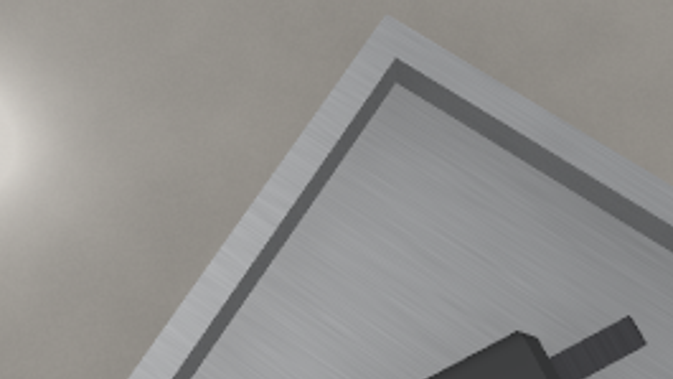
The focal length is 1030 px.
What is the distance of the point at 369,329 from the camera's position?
20.7 cm

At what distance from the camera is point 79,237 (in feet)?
0.72

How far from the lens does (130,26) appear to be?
0.751ft

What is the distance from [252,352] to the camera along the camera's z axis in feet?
0.68

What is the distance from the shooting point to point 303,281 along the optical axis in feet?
0.69

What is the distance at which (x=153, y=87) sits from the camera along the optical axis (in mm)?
225

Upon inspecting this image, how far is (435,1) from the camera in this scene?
226mm

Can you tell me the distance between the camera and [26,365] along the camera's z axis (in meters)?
0.21
